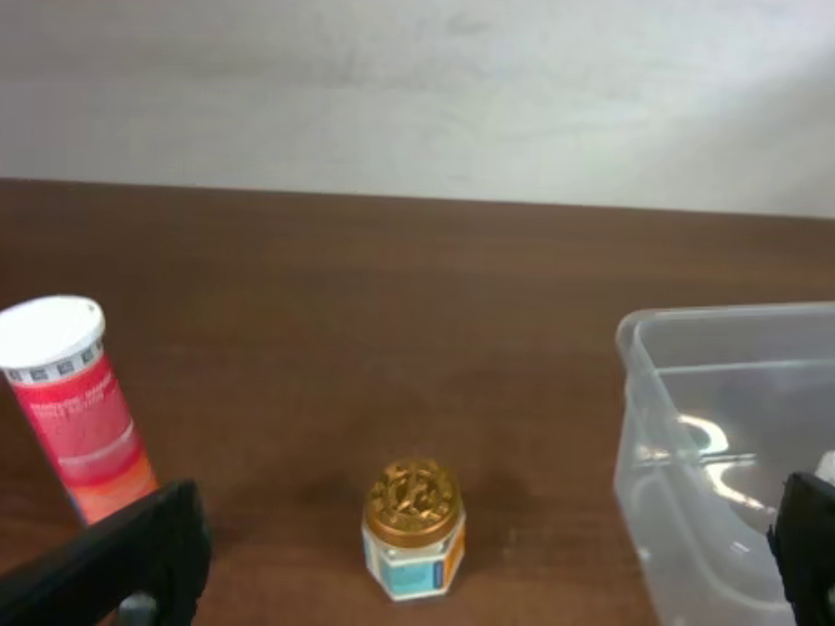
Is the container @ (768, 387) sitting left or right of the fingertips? right
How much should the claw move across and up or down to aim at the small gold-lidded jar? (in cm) 3.4 cm to the left, 11.2 cm down
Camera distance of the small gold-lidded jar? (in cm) 23.9 cm
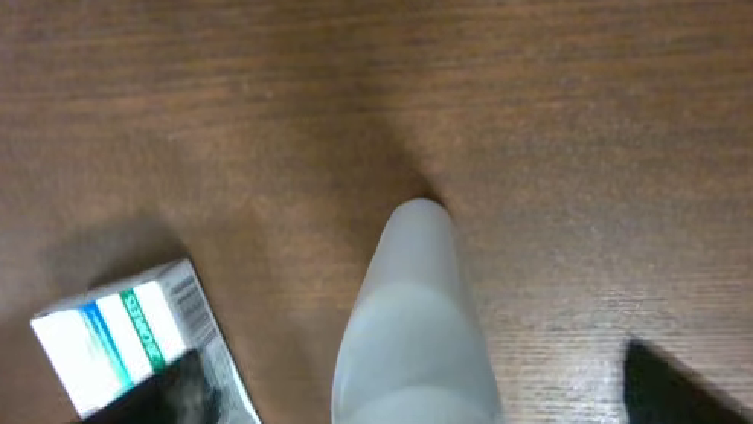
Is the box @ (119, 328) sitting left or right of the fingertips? left
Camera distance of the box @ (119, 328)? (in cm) 16.5 cm
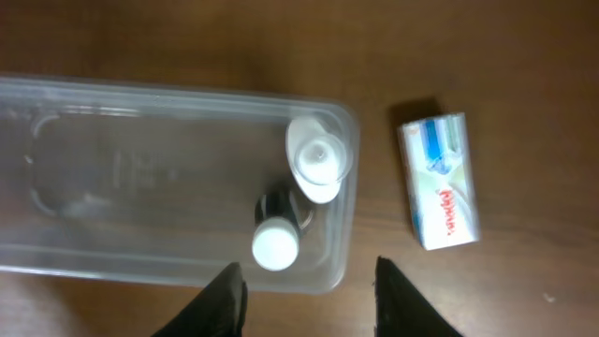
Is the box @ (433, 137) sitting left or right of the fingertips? right
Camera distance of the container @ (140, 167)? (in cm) 30.6 cm
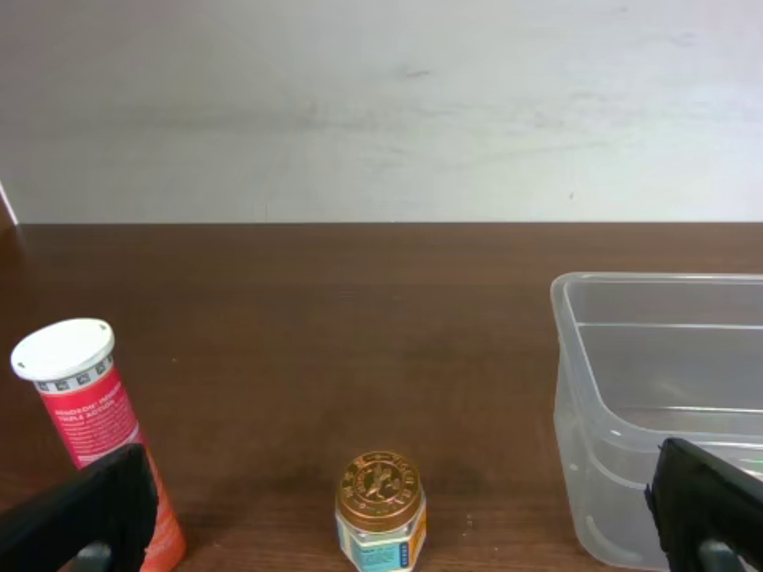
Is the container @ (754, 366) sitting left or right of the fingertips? right
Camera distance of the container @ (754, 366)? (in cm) 31.5 cm
